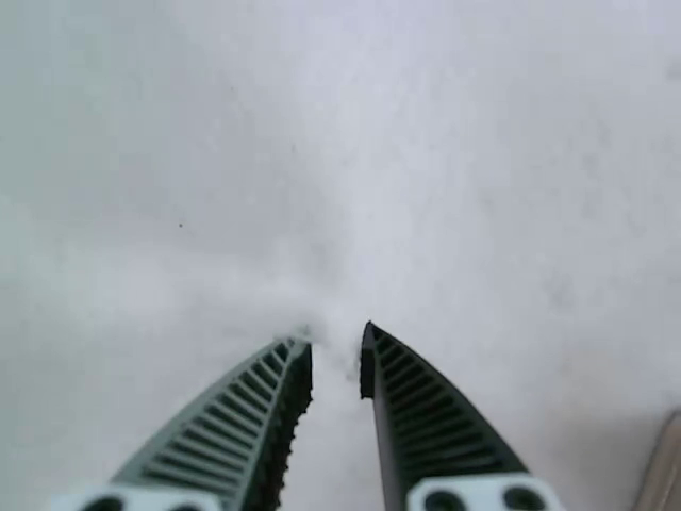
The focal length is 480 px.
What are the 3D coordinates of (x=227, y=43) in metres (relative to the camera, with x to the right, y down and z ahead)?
(-0.029, -0.059, 0.139)

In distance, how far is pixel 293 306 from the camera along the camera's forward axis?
0.163m

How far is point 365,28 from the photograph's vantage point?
13.9 cm

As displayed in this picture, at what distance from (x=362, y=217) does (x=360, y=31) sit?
5.5 centimetres

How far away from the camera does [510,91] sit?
0.477ft

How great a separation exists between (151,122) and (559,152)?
0.125 m

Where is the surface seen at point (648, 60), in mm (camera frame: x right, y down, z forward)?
(95, -56, 144)

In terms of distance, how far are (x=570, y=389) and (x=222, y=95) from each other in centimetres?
15.5

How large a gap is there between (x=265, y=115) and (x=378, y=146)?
0.116 ft

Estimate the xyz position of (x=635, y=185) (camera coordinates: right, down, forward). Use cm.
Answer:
(9.7, -2.0, 15.4)

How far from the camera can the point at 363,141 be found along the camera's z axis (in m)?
0.148

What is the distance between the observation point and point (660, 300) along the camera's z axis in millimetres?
166

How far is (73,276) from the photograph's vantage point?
158mm

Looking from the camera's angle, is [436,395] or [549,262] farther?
[549,262]

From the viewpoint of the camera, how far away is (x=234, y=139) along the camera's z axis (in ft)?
0.481

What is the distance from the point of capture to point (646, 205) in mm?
156

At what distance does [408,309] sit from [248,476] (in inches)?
3.63

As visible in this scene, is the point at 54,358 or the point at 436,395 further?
the point at 54,358

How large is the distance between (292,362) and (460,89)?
0.306 ft

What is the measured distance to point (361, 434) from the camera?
17.7cm

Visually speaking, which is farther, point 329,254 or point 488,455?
point 329,254
